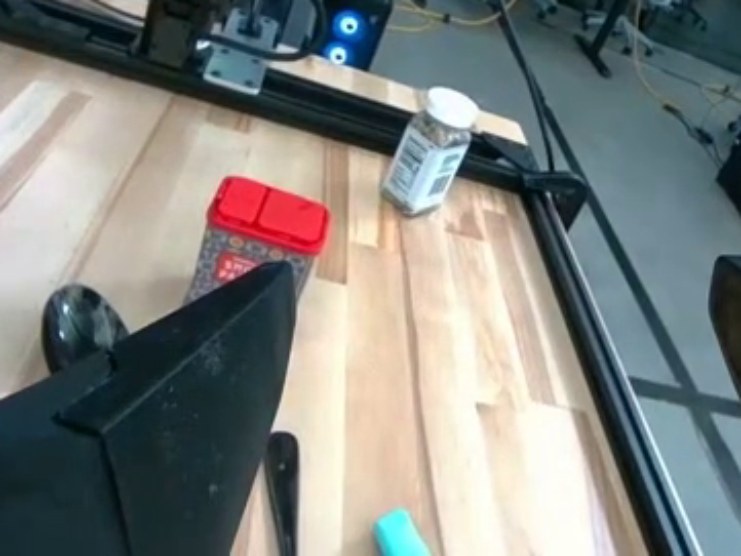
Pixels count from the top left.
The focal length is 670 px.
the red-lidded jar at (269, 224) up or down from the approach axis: Down.
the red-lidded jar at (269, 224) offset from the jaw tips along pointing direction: 24 centimeters.
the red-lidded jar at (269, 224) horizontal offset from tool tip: 11 centimeters to the left.
